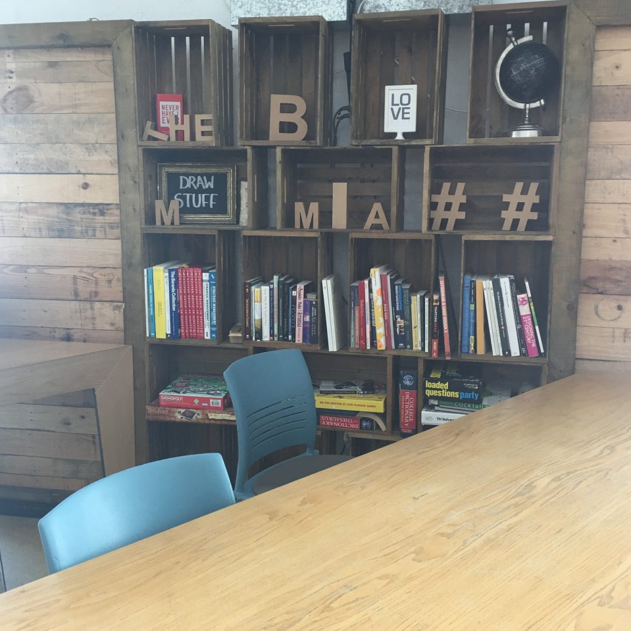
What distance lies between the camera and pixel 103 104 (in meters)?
2.91

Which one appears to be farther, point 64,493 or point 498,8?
point 64,493

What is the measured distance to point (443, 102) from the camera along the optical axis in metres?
2.75

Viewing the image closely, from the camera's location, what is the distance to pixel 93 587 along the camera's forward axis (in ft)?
3.80

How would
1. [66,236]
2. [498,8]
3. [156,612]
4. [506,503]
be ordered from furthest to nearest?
[66,236]
[498,8]
[506,503]
[156,612]

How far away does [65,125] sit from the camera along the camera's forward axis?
2956 mm

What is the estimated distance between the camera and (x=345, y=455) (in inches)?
107

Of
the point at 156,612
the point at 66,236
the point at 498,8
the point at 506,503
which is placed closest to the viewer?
the point at 156,612

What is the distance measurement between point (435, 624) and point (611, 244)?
1.92m

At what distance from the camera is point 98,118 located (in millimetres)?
2924

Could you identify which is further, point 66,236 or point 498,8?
point 66,236

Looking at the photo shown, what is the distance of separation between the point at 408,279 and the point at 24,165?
171 centimetres

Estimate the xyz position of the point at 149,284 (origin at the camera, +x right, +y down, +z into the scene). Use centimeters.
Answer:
(-70, -13, 298)

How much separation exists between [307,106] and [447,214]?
0.78 metres

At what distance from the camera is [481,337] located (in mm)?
2728

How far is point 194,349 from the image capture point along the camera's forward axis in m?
3.27

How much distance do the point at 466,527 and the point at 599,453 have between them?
574 mm

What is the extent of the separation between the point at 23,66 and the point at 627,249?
251cm

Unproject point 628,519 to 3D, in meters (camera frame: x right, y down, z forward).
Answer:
(0.62, 0.40, 1.42)

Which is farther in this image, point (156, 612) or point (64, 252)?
point (64, 252)

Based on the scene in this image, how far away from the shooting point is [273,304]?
293cm

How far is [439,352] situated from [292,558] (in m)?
1.64

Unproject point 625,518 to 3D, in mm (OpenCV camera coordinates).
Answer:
(615, 402, 1422)
